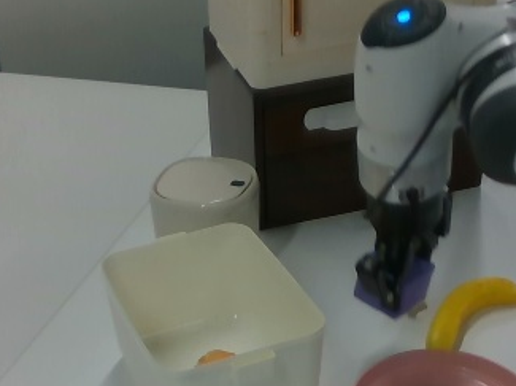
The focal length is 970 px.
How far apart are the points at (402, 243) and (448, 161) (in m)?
0.112
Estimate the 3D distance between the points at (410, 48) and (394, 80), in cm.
3.0
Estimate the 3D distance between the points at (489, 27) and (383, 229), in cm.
22.2
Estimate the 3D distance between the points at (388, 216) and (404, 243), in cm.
5.5
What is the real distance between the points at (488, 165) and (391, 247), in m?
0.185
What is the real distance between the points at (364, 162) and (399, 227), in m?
0.082
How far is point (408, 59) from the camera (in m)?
0.795
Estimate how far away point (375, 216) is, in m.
0.958
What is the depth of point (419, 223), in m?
0.942
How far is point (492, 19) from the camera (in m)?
0.822
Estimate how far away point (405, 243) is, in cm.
98.9
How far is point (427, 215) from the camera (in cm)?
93.9
